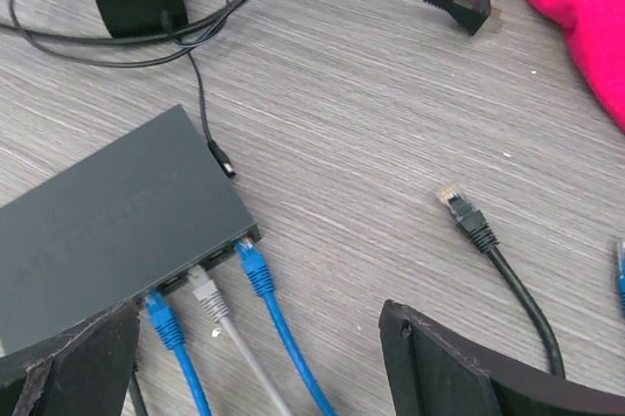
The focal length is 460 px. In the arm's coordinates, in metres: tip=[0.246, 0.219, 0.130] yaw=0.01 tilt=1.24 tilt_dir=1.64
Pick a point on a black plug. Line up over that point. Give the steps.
Black plug: at (470, 7)
Where the gripper would land: (292, 362)
Gap right in the image ≈ 0.118 m
Gap up in the image ≈ 0.217 m
Image right, in the arm's axes = (cos(yaw), sin(yaw)) = (cos(0.01), sin(0.01)) = (1.000, 0.010)
Image up, in the arm's axes = (-sin(yaw), cos(yaw)) = (-0.010, 1.000)
Move = gap right × image right + gap up × image up = 0.118 × (1.000, 0.010) + 0.217 × (-0.010, 1.000) = (0.116, 0.218) m
Goal = tip + move = (0.246, 0.219) + (0.116, 0.218) = (0.362, 0.437) m
Length of the move = √(0.116² + 0.218²) = 0.247 m
Lined up before the move (within 0.02 m)? 0.247 ≥ 0.02, so no
